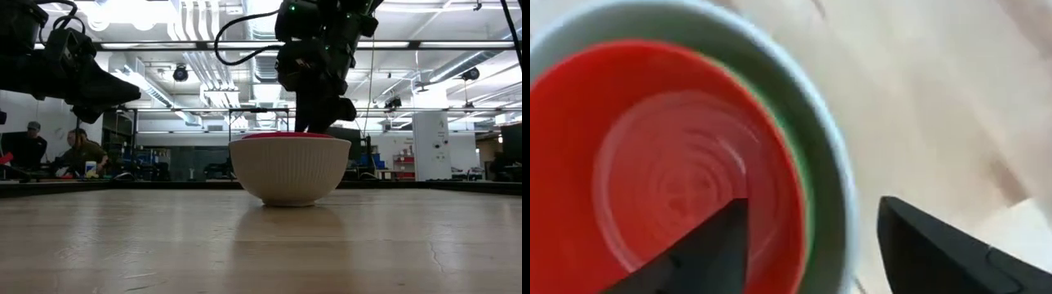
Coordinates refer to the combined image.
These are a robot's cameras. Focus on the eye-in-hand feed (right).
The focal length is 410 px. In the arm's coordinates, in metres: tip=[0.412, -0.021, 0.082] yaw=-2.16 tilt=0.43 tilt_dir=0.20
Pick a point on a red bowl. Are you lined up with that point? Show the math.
Red bowl: pixel (570, 216)
Spot straight below the gripper: (863, 179)
Offset right in the image ≈ -0.117 m
Offset up in the image ≈ -0.014 m
Image right, in the arm's axes = (cos(yaw), sin(yaw)) = (cos(-2.16), sin(-2.16)) = (-0.556, -0.831)
Image up, in the arm's axes = (-sin(yaw), cos(yaw)) = (0.831, -0.556)
Move = offset right · image right + offset up · image up = -0.117 · (-0.556, -0.831) + (-0.014) · (0.831, -0.556) = (0.053, 0.105) m
Target = tip + move = (0.412, -0.021) + (0.053, 0.105) = (0.465, 0.084) m
Distance to move = √(0.053² + 0.105²) = 0.118 m
Lined up (within 0.02 m)? 0.118 ≥ 0.02, so no
